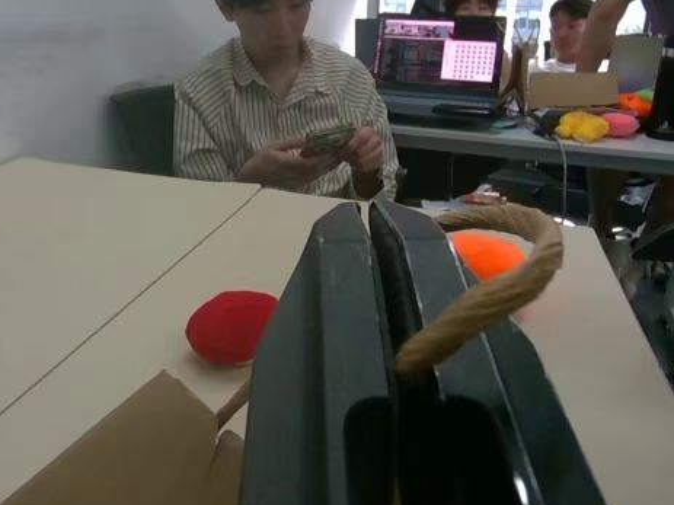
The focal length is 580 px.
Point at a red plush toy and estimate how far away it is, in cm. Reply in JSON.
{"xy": [226, 326], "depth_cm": 41.9}
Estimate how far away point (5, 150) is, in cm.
92.5
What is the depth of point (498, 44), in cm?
136.5
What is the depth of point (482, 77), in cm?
139.0
